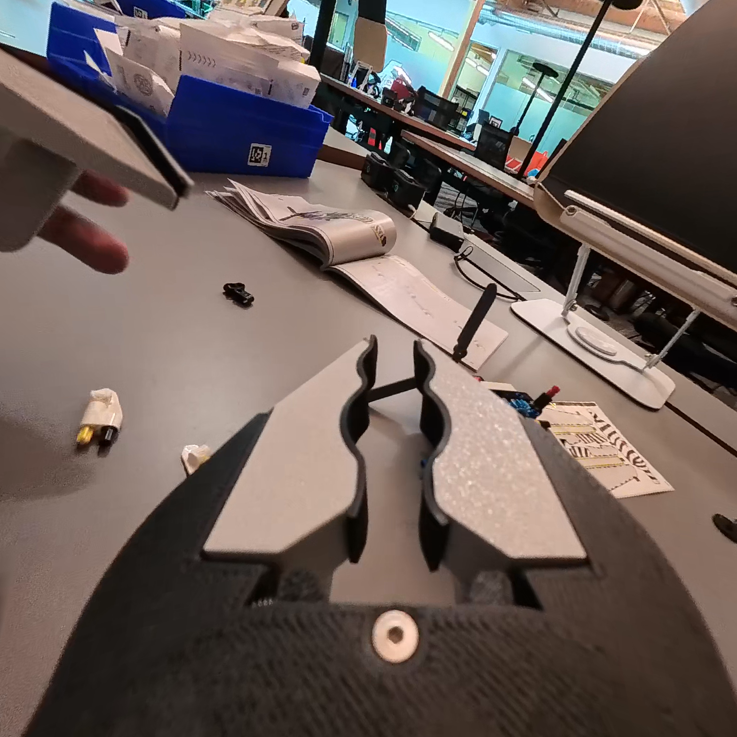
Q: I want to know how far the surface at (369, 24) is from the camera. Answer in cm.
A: around 239.6cm
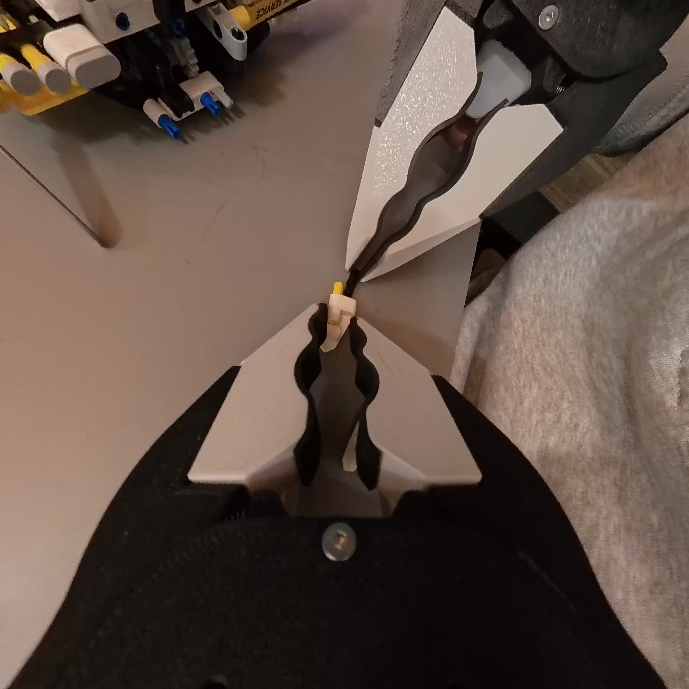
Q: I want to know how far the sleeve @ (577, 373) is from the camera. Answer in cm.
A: around 14.9cm
